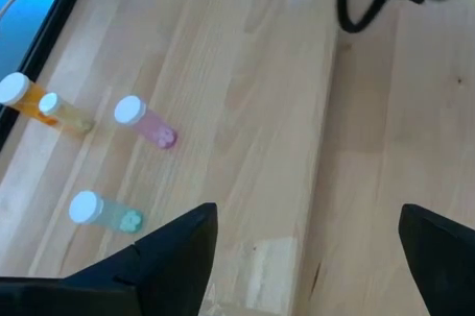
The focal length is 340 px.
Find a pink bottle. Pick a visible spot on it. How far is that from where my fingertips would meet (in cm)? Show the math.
Where the fingertips would meet: pixel (307, 225), depth ≈ 11.0 cm
Pink bottle: pixel (133, 115), depth ≈ 29.1 cm
Forward = object depth - fingertip depth = 29.1 - 11.0 = 18.1 cm
Right of the fingertips ≈ -13.4 cm
Down from the fingertips ≈ -6.3 cm
Distance = √(forward² + right² + down²) = √(18.1² + (-13.4)² + (-6.3)²) = 23.4 cm
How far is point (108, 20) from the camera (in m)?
0.525
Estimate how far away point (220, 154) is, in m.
0.323
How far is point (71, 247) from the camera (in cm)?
38.7
